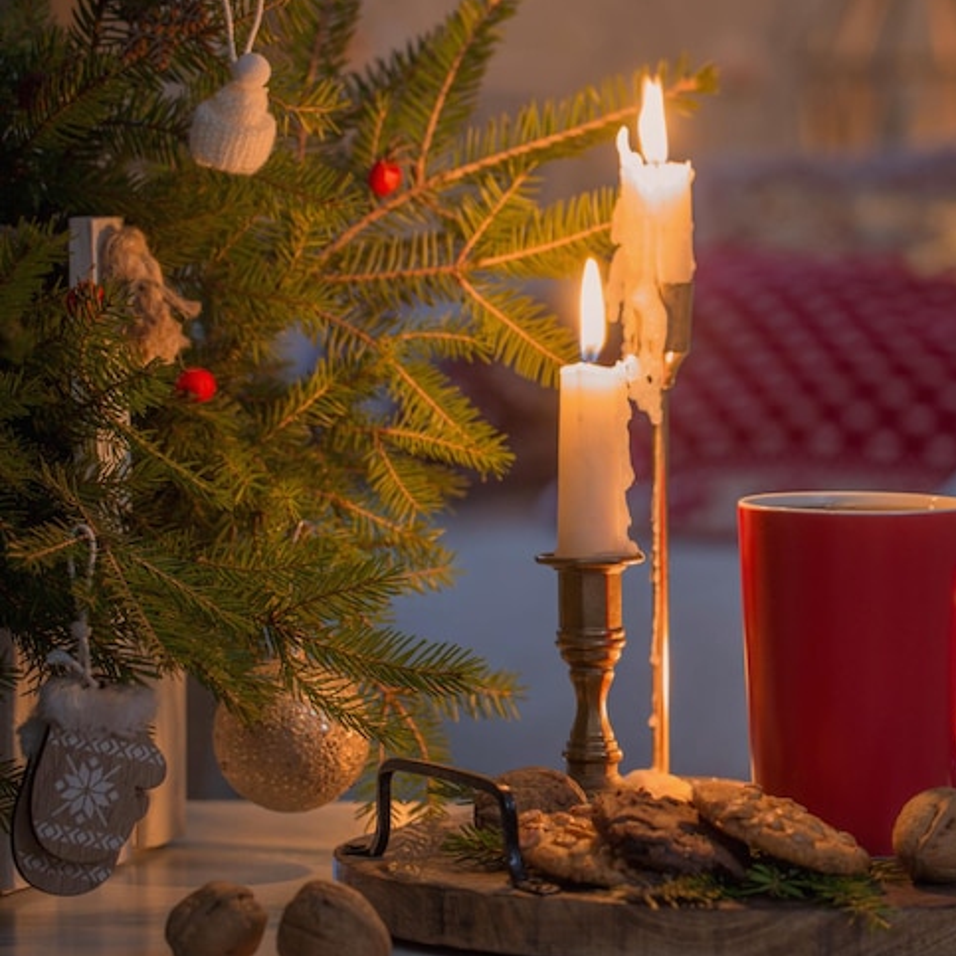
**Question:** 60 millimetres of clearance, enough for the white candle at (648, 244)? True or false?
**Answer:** True

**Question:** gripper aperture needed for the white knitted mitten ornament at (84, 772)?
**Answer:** 4.6 centimetres

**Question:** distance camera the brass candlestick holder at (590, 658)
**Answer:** 102.9 centimetres

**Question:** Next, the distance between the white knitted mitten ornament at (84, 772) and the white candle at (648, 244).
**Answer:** 27.5 centimetres

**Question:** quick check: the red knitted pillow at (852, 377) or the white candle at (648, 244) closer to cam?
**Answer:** The white candle

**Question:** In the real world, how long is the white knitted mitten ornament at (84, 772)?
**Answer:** 12.2 centimetres

